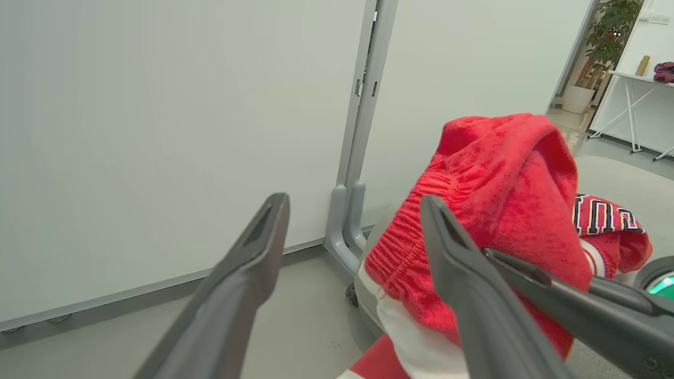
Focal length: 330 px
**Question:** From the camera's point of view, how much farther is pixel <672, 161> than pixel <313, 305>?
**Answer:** Around 221.9 cm, I think.

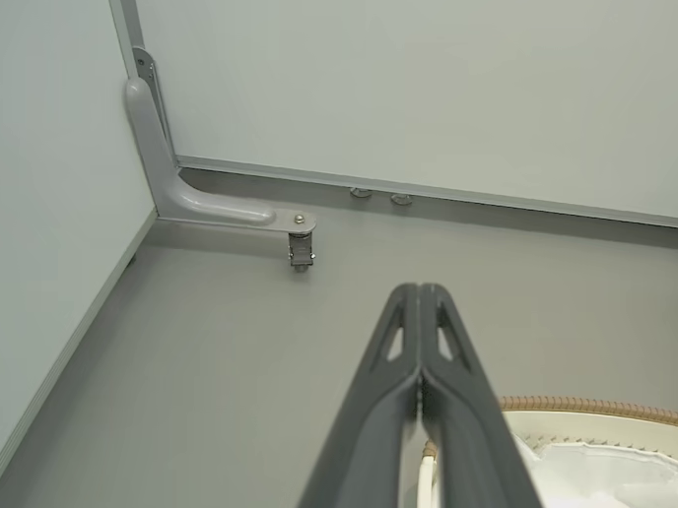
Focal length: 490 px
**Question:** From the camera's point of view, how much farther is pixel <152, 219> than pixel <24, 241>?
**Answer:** Around 23.4 cm, I think.

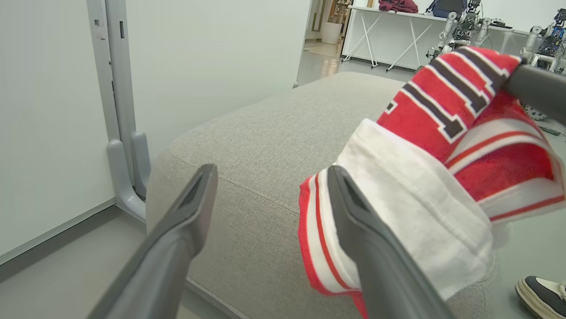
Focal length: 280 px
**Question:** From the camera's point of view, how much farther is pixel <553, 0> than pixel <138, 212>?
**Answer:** Around 214.0 cm, I think.

